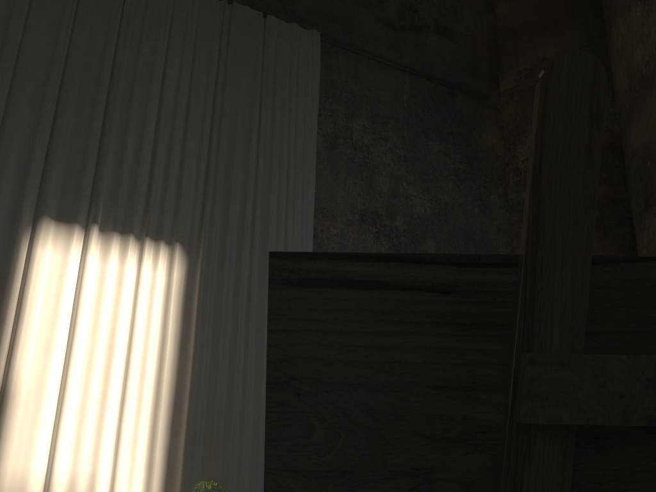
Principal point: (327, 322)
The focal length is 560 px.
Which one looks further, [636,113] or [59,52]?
[636,113]

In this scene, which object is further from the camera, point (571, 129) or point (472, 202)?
point (472, 202)

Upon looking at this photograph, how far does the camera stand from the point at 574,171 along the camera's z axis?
0.39 meters

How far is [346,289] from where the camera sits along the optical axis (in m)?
0.41

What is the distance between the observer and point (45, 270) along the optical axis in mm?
6665

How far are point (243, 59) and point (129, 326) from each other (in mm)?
4535

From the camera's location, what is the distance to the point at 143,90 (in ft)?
25.5

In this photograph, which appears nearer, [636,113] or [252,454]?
[252,454]

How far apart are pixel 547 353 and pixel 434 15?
1228cm

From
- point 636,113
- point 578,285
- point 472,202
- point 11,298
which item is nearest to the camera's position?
point 578,285

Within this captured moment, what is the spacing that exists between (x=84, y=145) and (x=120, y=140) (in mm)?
463

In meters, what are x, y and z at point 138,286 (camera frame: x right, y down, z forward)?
(-2.37, -0.44, 7.04)

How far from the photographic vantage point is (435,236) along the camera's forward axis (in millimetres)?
9511

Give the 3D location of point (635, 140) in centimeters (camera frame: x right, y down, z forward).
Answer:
(455, -269, 835)

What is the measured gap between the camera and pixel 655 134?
7.77m

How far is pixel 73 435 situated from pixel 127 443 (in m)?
0.58

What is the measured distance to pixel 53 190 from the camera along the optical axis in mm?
6896

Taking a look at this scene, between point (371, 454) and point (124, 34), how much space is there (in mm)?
8964

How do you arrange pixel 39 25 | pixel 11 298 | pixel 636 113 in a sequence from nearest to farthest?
pixel 11 298, pixel 39 25, pixel 636 113

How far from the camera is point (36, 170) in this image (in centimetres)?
692

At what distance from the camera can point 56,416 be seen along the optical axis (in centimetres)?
634

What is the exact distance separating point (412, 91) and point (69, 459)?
8.19 m

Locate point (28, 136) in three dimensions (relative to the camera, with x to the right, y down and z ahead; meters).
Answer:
(-3.71, -2.30, 6.97)
